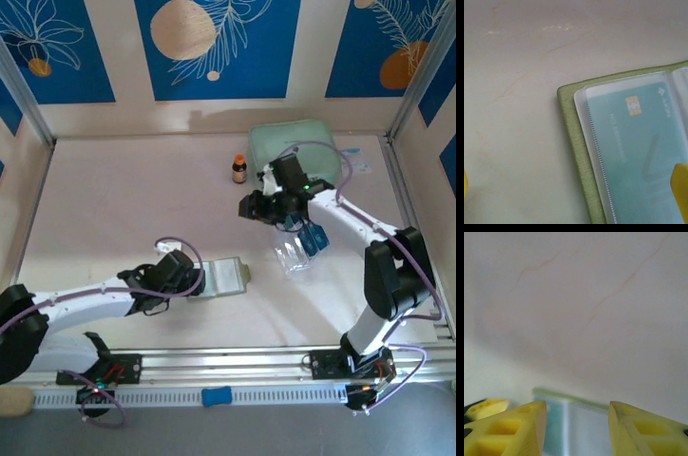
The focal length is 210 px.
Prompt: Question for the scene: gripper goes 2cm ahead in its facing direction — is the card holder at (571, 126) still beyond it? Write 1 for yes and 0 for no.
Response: 1

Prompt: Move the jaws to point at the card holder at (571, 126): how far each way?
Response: Right 0.2cm and up 0.6cm.

